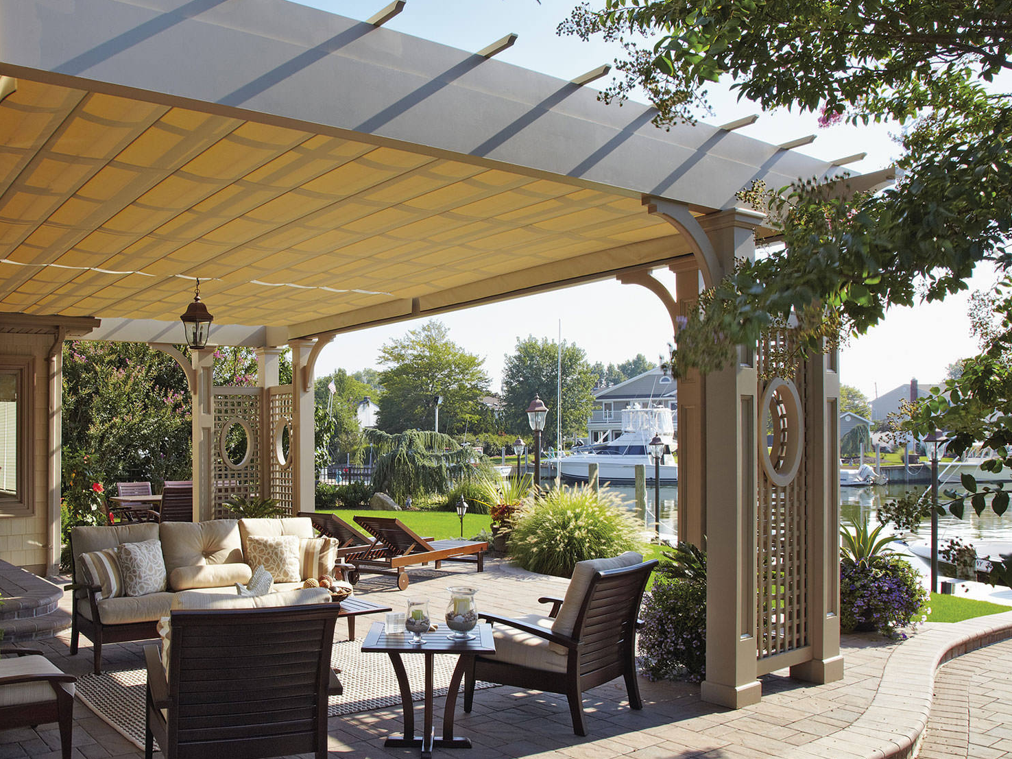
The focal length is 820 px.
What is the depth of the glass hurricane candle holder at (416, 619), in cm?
424.6
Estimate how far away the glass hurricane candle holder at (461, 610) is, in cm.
424.6
